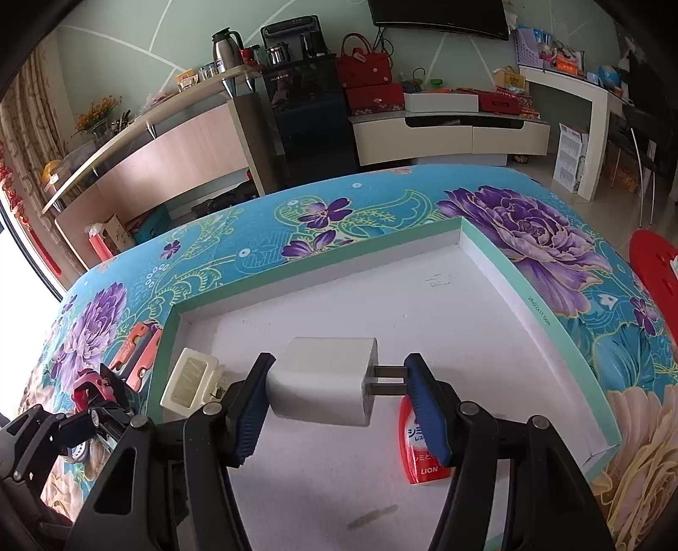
(1) How far apart are the point at (x=207, y=233) and the point at (x=164, y=131) in real space, point to point?
Solution: roughly 1.434m
(2) Looking at this photo, what's the depth of the point at (x=164, y=131)?
Solution: roughly 1.084m
(3) Tell me the distance from the viewpoint to the point at (x=329, y=124).
Solution: roughly 1.005m
(4) What's the spatial distance between the point at (x=191, y=253) and the point at (x=452, y=451)?
Solution: roughly 0.368m
(5) From the camera, how far is the point at (x=207, y=233)?
Solution: roughly 0.343m
(6) Distance of the point at (x=268, y=120) from the lens?
Solution: roughly 1.154m
(7) Any idea how far the point at (x=268, y=120) is from the point at (x=329, y=124)?
Solution: roughly 0.409m
(8) Estimate depth: the point at (x=452, y=451).
Solution: roughly 0.060m
